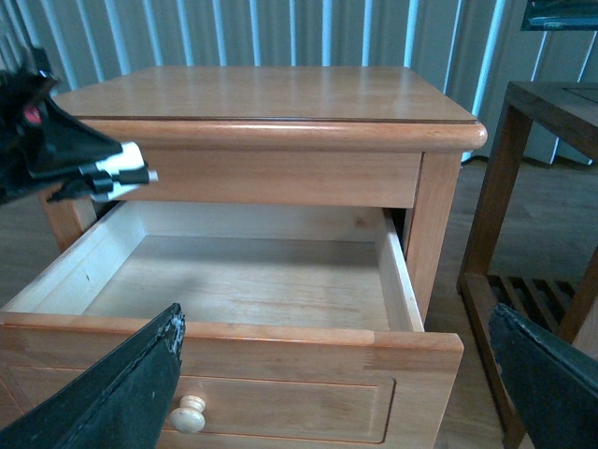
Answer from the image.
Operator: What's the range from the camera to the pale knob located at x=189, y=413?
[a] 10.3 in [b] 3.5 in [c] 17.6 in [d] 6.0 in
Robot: [a]
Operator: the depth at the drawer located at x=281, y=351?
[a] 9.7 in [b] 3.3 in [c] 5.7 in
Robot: [a]
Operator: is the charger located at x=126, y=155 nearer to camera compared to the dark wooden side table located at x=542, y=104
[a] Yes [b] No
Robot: [a]
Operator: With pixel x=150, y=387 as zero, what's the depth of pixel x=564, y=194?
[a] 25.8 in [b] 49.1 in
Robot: [b]
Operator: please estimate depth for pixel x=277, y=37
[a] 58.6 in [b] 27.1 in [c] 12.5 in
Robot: [a]
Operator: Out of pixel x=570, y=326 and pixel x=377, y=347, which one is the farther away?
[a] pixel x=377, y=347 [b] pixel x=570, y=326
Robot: [b]
